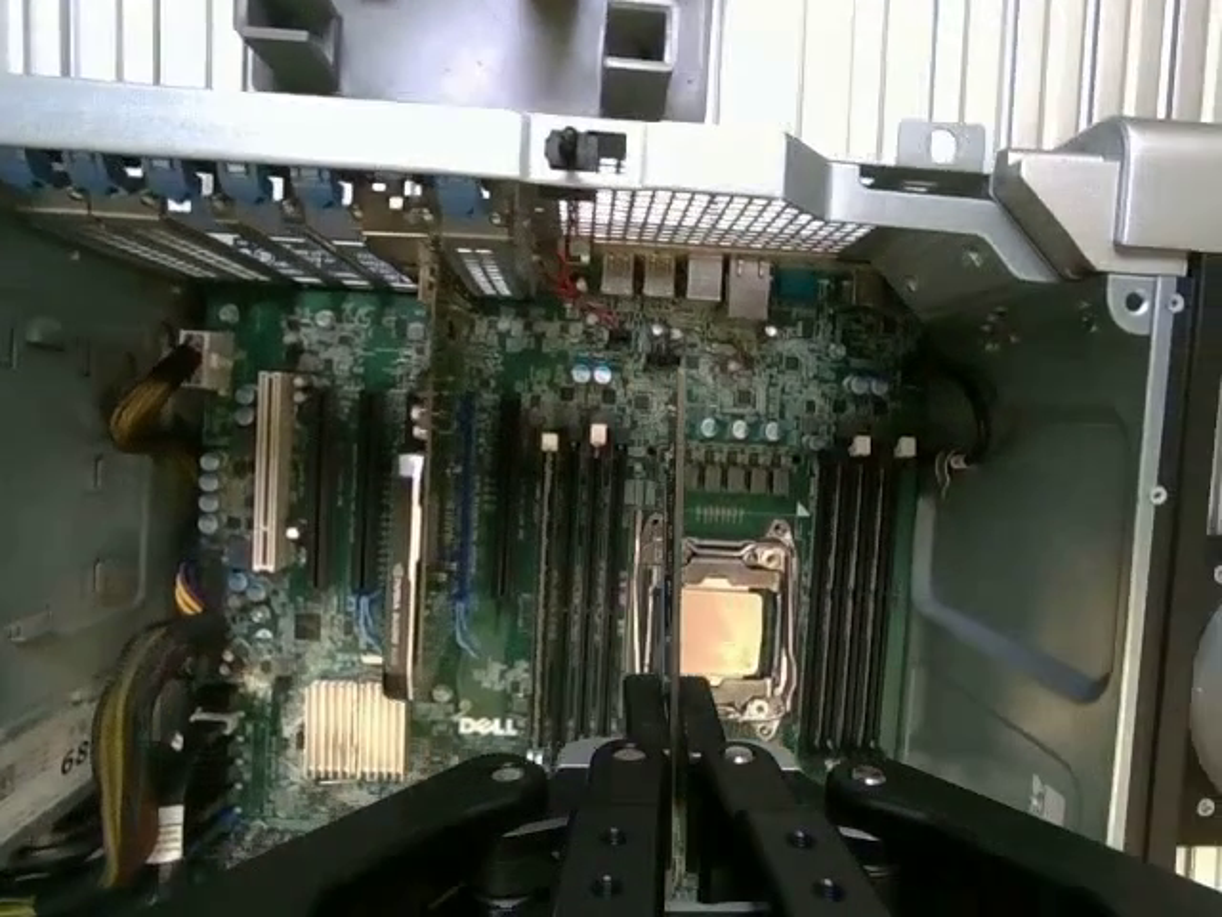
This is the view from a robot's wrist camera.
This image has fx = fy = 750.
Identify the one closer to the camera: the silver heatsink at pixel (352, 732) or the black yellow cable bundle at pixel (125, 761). The black yellow cable bundle
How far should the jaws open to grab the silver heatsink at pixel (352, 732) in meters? About 0.044 metres
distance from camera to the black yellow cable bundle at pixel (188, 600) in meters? About 0.297 metres
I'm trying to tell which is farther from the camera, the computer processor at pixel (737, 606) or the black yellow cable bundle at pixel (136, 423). The computer processor
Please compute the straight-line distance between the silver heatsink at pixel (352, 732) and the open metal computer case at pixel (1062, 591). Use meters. About 0.286 metres
